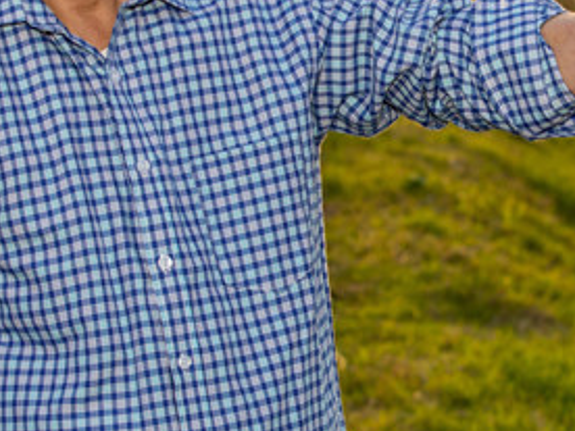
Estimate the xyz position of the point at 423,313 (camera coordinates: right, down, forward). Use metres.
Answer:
(0.60, 0.43, 7.62)

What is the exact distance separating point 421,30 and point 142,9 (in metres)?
0.39

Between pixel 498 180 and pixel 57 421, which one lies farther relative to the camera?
pixel 498 180

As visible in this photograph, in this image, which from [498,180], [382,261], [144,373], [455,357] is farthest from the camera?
[498,180]

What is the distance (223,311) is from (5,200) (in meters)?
0.32

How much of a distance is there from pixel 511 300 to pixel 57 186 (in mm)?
5733

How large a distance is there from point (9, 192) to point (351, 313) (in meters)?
5.23

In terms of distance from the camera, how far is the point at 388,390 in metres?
6.48

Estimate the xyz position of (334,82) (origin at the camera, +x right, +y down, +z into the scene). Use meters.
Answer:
(0.07, -0.19, 2.53)

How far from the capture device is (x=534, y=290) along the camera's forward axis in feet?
26.6

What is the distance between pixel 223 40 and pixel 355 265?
19.0ft

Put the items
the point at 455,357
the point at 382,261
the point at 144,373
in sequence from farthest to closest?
the point at 382,261, the point at 455,357, the point at 144,373

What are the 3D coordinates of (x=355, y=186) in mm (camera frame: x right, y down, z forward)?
(378, -163, 9707)

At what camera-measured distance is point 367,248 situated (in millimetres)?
8470

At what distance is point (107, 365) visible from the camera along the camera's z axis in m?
2.32

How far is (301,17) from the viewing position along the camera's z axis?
2499mm

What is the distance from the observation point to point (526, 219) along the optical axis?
383 inches

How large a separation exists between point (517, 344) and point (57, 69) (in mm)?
5023

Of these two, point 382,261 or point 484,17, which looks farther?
point 382,261

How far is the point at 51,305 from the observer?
2.33 m

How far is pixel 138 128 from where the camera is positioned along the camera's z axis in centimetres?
236

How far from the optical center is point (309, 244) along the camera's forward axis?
244 centimetres
